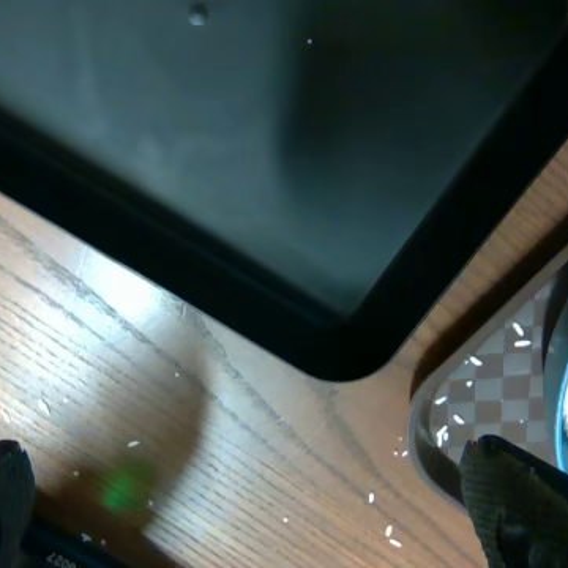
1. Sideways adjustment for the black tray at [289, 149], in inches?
Looks like 0.8 inches to the right.
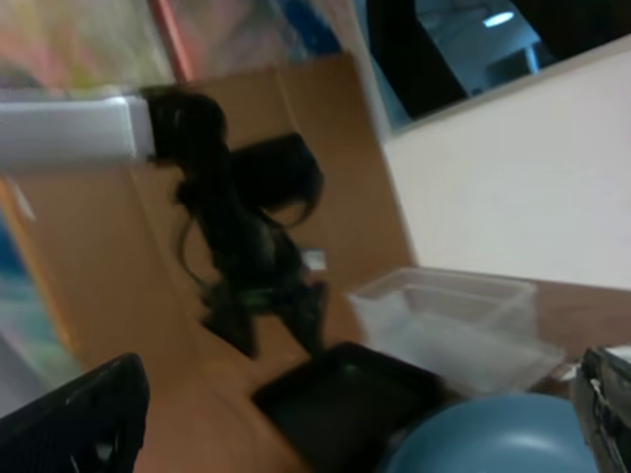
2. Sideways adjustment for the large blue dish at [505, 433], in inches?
Looks like 6.0 inches to the right.
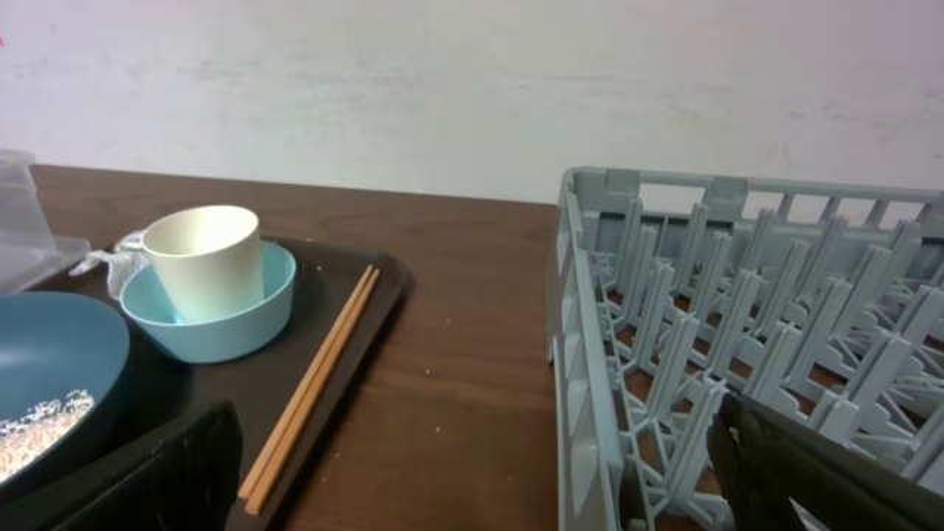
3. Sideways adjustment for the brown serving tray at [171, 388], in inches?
Looks like 7.9 inches to the left.
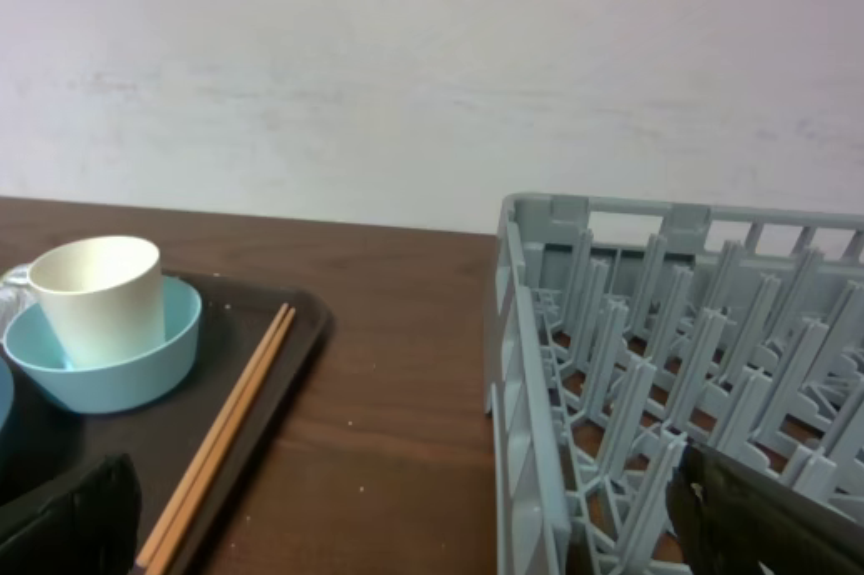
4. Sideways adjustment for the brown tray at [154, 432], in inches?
Looks like 5.9 inches to the left.
